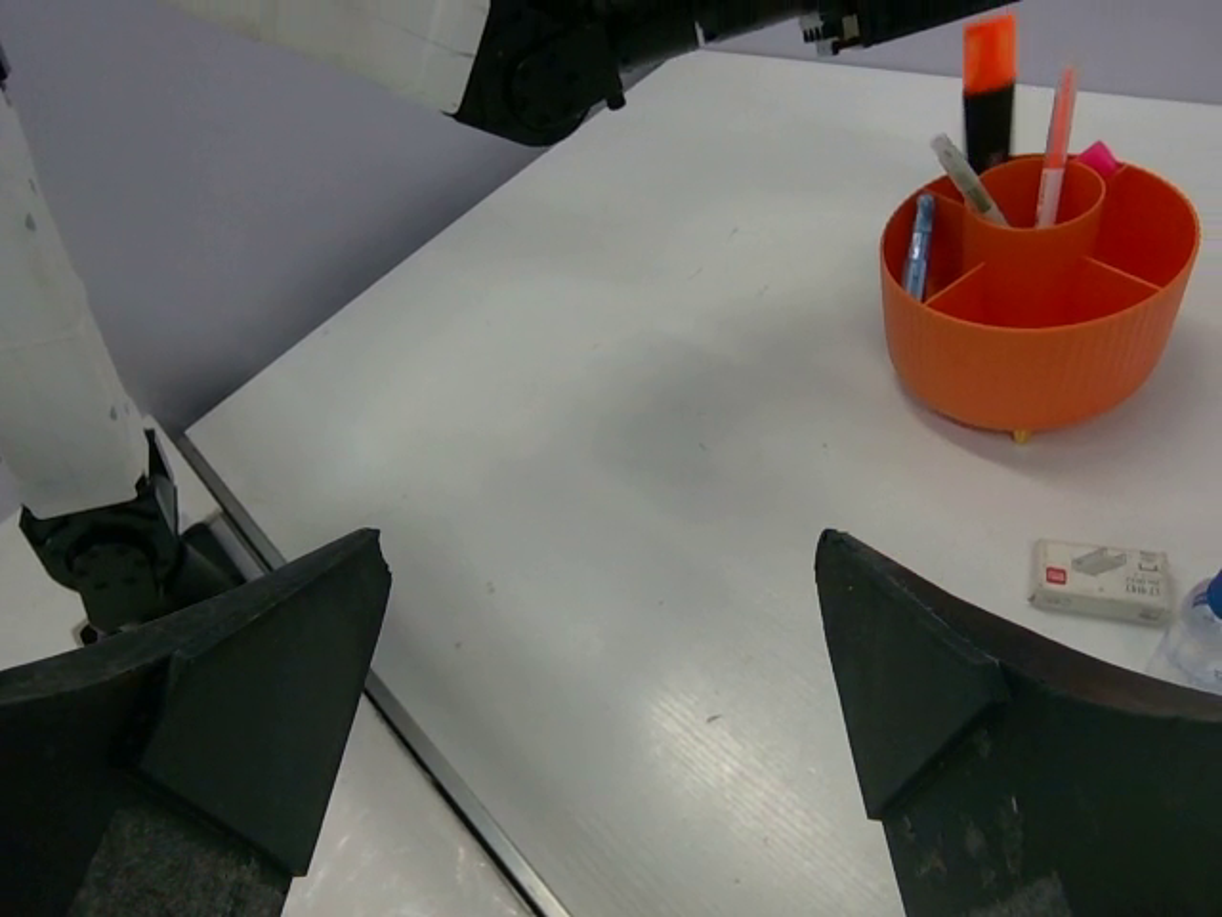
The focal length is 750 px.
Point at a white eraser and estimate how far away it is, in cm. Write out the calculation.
Position in the image: (1117, 583)
Endpoints: (1099, 615), (1107, 547)
Apparent span = sqrt((1107 - 1099)**2 + (615 - 547)**2) = 68 px
Physical span ~ 3.2 cm
Distance = focal length * physical span / apparent span = 750 * 3.2 / 68 = 35.3 cm
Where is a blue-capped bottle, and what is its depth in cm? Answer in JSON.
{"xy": [1190, 650], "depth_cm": 26.8}
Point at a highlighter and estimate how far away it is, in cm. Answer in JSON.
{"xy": [990, 39], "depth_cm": 30.6}
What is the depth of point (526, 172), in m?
0.80
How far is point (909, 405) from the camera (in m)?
0.46
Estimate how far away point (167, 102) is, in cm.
61.0
